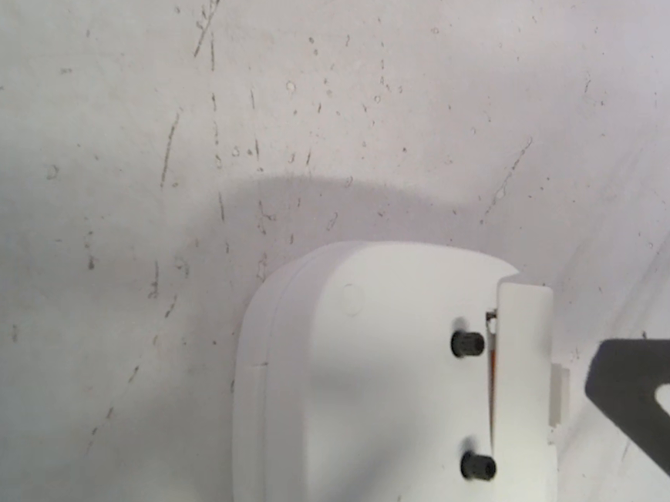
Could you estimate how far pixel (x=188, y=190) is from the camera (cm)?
Roughly 14.3 cm from the viewpoint.
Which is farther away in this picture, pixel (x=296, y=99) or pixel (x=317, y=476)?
That would be pixel (x=296, y=99).
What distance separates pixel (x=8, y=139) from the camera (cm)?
That's 12.2 cm.
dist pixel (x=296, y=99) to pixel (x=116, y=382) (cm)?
Roughly 9.3 cm.
